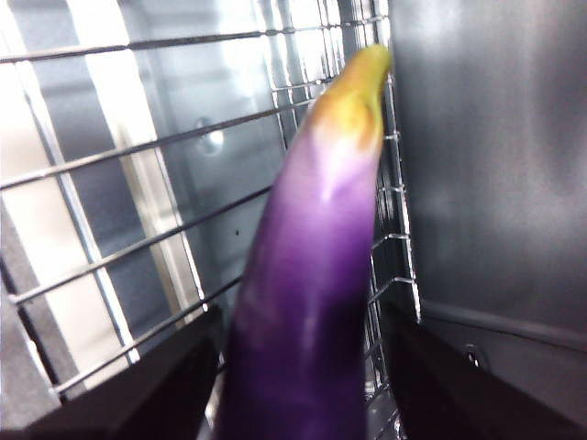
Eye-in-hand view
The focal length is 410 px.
please estimate depth for the spot at column 360, row 66
(in centimetres) A rough figure will do. Number only.
=> 12
How far back is the spot at column 189, row 223 relative to the spot at column 533, row 412, as seen by the camera, in centimetres? A rough figure will do. Number only.
=> 8
Let me know the depth of the eggplant at column 312, row 275. (in centimetres) A rough figure will do. Number only.
=> 10
Does the spot at column 357, row 122 or the spot at column 470, row 376 sit farther from the camera?
=> spot at column 357, row 122
Tell me if the spot at column 211, row 326 is nearer to the camera than 20 cm.
=> yep
Tell me how far it is between the spot at column 470, row 376 and the eggplant at column 312, row 275. (in centimetres) A rough figure will do. Number only.
=> 4
What is the depth value of the spot at column 299, row 384, in centimetres? A rough figure will do. Number only.
=> 10
For the log: distance between the spot at column 357, row 122 and the spot at column 299, row 384, in centimetres? A rough figure will do. Number only.
=> 7
